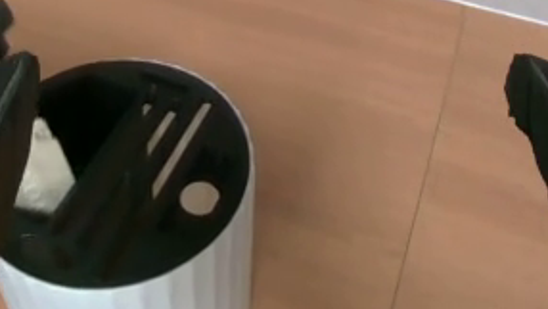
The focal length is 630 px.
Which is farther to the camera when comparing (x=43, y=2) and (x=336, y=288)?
(x=43, y=2)

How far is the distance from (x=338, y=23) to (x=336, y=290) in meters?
0.312

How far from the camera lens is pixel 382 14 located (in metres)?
0.694

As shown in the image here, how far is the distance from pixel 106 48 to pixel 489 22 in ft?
1.371

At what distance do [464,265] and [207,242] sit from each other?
0.964 feet

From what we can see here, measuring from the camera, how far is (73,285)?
26.8 cm

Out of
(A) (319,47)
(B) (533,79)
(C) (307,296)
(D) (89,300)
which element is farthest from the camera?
(A) (319,47)

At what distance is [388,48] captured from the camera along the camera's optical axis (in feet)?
2.168

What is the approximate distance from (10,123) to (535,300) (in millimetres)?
480

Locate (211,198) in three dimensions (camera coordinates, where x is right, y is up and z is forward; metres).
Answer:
(-0.031, -0.020, 0.304)

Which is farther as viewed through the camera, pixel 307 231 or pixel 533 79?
pixel 307 231

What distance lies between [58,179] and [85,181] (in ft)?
0.043

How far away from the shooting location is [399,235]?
527 millimetres

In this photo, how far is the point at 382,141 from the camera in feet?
1.924

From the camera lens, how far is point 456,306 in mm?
493

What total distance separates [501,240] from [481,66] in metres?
0.204

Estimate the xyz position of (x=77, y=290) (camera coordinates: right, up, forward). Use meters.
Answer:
(-0.084, -0.057, 0.267)

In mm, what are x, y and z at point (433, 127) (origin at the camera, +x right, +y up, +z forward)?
(150, 27, 599)

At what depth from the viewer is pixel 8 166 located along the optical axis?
9.8 centimetres

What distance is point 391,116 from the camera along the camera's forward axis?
0.604 m

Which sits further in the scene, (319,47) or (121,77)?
(319,47)

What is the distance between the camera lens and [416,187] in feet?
1.829

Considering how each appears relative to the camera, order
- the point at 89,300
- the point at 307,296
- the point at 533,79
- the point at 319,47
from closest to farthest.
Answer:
the point at 533,79, the point at 89,300, the point at 307,296, the point at 319,47
